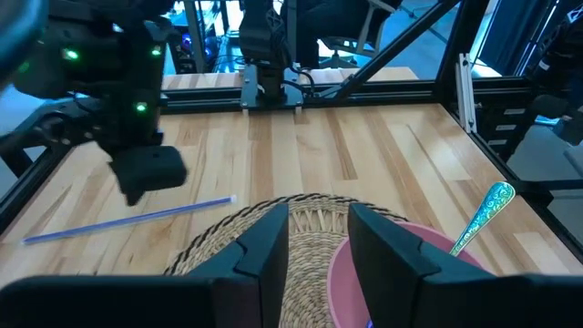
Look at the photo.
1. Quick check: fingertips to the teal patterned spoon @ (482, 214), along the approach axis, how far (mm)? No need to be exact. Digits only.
155
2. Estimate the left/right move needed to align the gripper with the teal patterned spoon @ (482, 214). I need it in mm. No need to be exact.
right: 172
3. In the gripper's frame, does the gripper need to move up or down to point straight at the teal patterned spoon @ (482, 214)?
down
